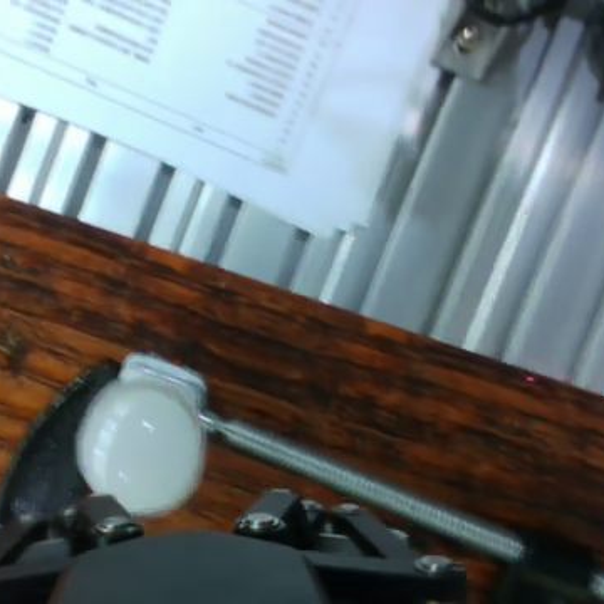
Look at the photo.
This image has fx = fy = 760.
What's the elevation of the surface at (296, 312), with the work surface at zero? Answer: Its height is 0.0cm.
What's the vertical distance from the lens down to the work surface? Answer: It's 40.2cm up.
